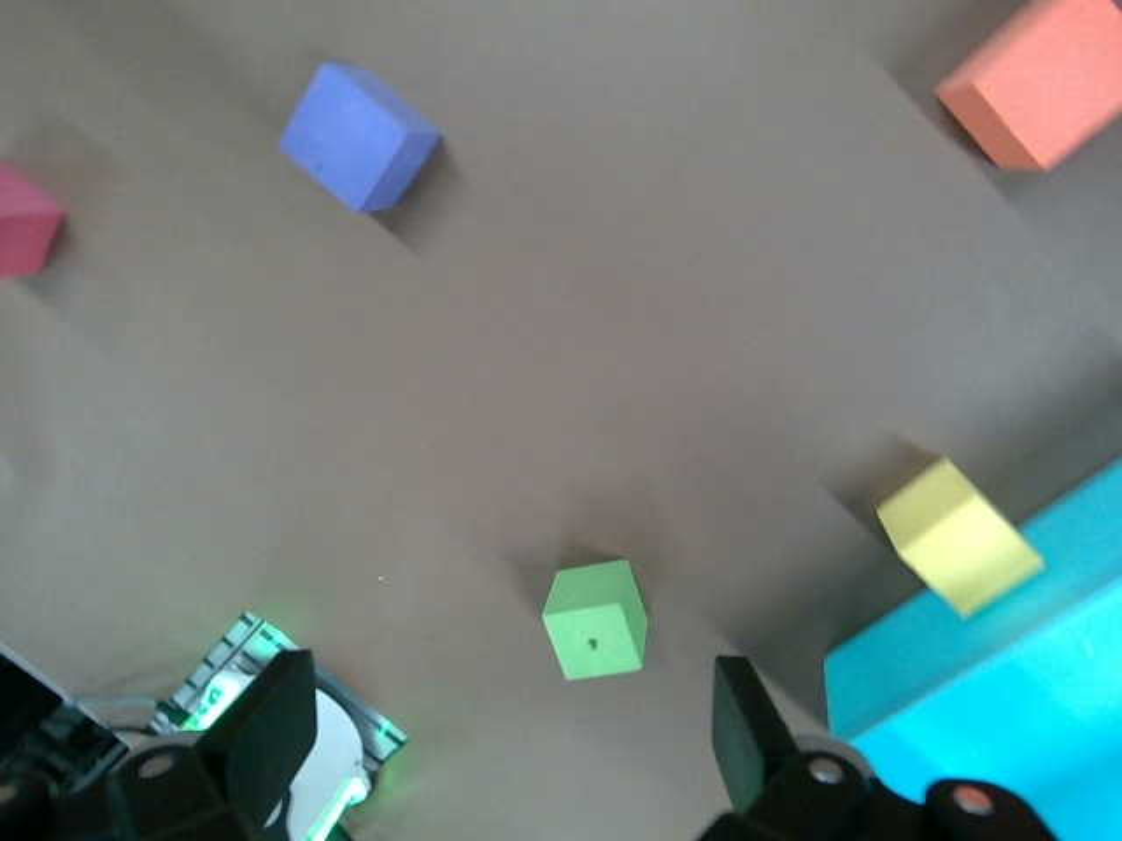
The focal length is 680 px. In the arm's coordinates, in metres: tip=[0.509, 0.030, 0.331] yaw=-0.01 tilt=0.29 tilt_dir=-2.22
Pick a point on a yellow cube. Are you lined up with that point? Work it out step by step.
Yellow cube: at (958, 535)
Where the gripper would land: (629, 346)
Error right in the image ≈ 0.212 m
Error up in the image ≈ -0.100 m
Image right, in the arm's axes = (cos(yaw), sin(yaw)) = (cos(-0.01), sin(-0.01)) = (1.000, -0.010)
Image up, in the arm's axes = (-sin(yaw), cos(yaw)) = (0.010, 1.000)
Move = error right × image right + error up × image up = 0.212 × (1.000, -0.010) + (-0.100) × (0.010, 1.000) = (0.211, -0.102) m
Goal = tip + move = (0.509, 0.030) + (0.211, -0.102) = (0.720, -0.072) m
Length of the move = √(0.211² + (-0.102)²) = 0.234 m
Lined up (within 0.02 m)? 0.234 ≥ 0.02, so no
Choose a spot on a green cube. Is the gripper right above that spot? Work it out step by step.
Green cube: at (595, 619)
Where the gripper would land: (629, 346)
Error right in the image ≈ -0.016 m
Error up in the image ≈ -0.188 m
Image right, in the arm's axes = (cos(yaw), sin(yaw)) = (cos(-0.01), sin(-0.01)) = (1.000, -0.010)
Image up, in the arm's axes = (-sin(yaw), cos(yaw)) = (0.010, 1.000)
Move = error right × image right + error up × image up = -0.016 × (1.000, -0.010) + (-0.188) × (0.010, 1.000) = (-0.018, -0.188) m
Goal = tip + move = (0.509, 0.030) + (-0.018, -0.188) = (0.491, -0.158) m
Length of the move = √((-0.018)² + (-0.188)²) = 0.189 m
Lined up (within 0.02 m)? 0.189 ≥ 0.02, so no
